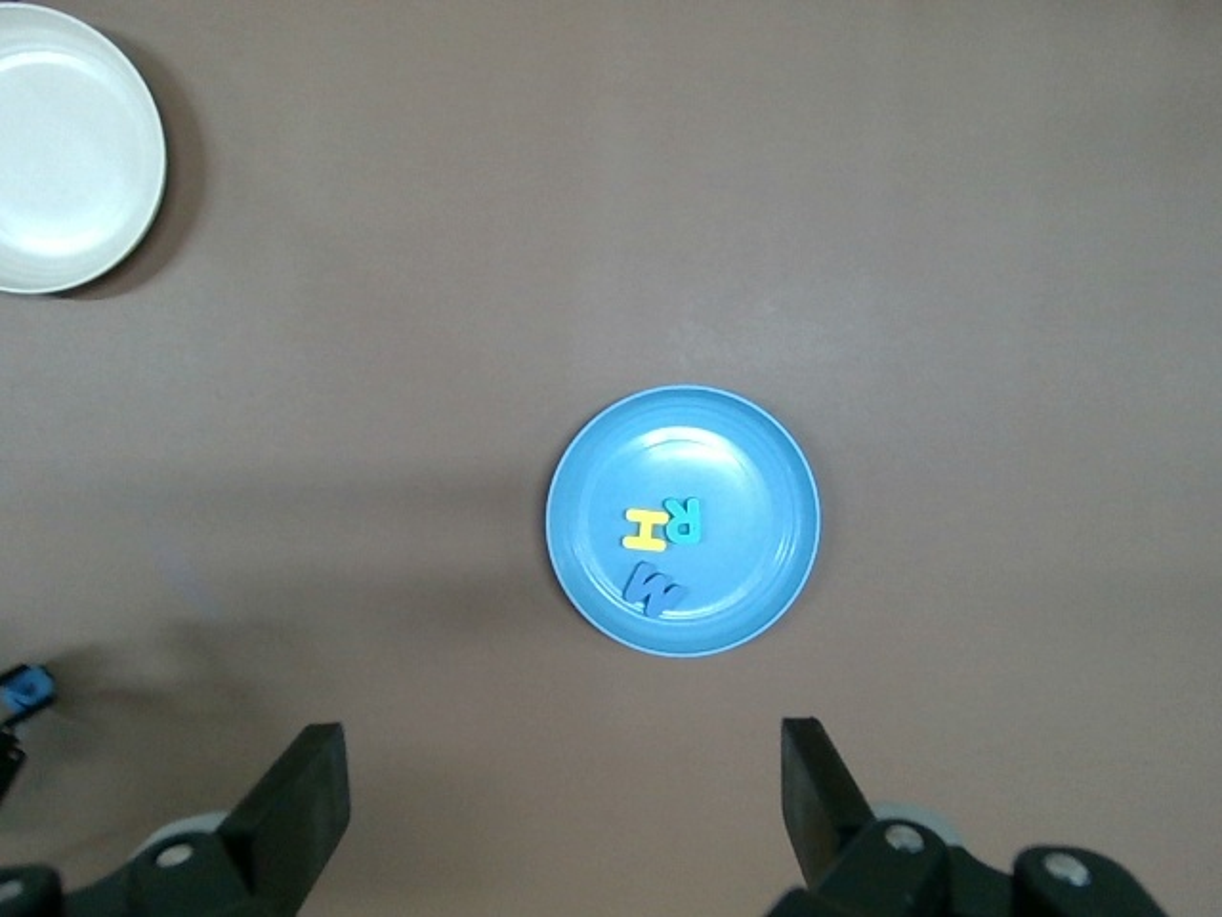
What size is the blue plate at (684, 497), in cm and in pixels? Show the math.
Physical size ≈ 19.9 cm
Edge pixels: (547, 521), (820, 521)
Apparent size = 820 - 547 = 273 px
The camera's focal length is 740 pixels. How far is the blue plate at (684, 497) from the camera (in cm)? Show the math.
Depth = focal length * physical size / apparent size = 740 * 19.9 / 273 = 53.9 cm
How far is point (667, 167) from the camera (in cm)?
54.1
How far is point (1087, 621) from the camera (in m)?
0.563
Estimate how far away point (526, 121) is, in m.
0.539
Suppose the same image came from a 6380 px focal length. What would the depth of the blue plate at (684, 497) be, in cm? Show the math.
Depth = focal length * physical size / apparent size = 6380 * 19.9 / 273 = 465.1 cm
